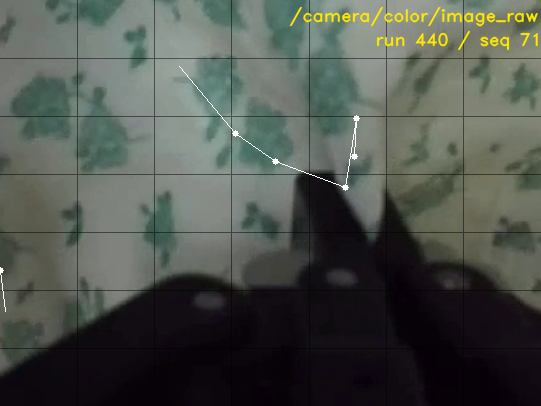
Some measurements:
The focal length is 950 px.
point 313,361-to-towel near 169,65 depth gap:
7.3 cm
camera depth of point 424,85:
19.2 cm
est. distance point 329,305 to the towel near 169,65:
7.1 cm
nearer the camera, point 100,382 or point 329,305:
point 100,382
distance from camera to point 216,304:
12.0 cm
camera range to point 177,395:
11.4 cm
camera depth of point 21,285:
19.2 cm
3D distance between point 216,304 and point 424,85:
8.8 cm
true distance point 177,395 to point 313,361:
2.0 cm
